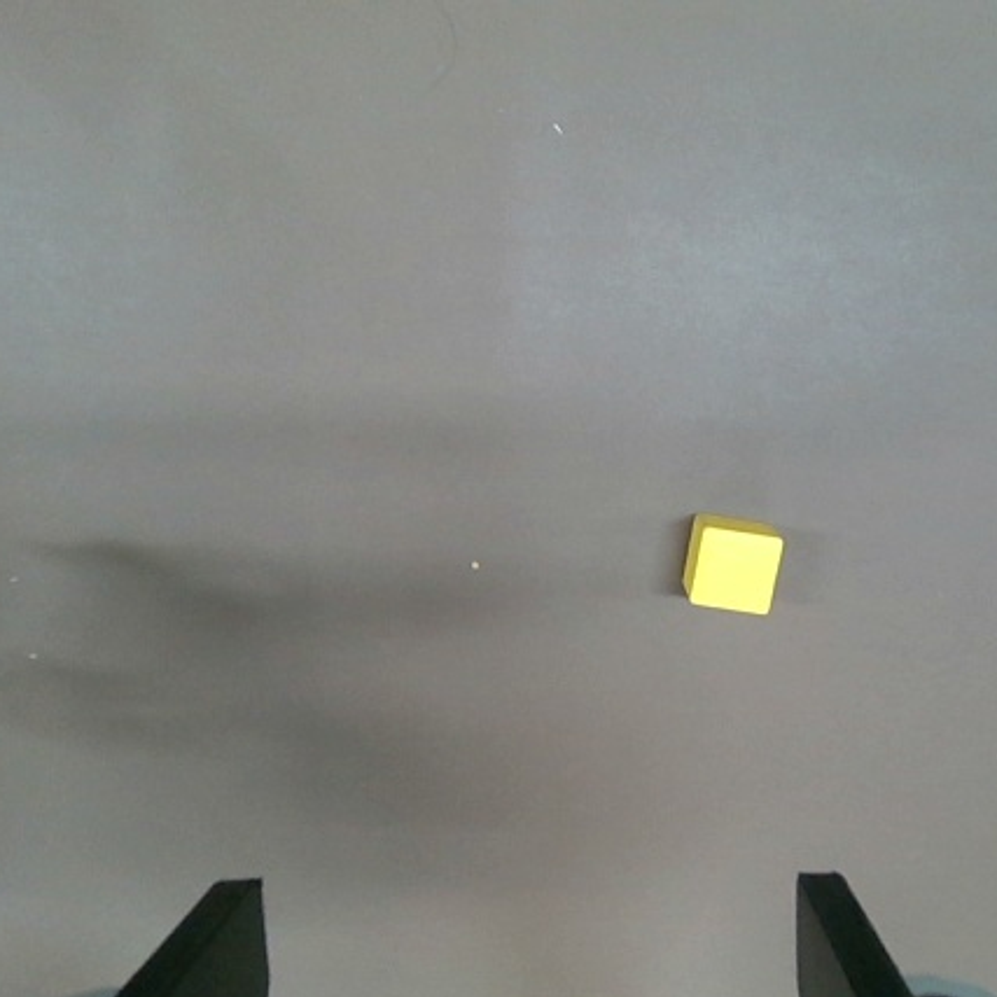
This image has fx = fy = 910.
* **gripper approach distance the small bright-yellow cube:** 39.8 cm.
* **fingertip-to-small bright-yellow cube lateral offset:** Right 10.2 cm.
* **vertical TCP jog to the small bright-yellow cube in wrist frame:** Up 1.7 cm.
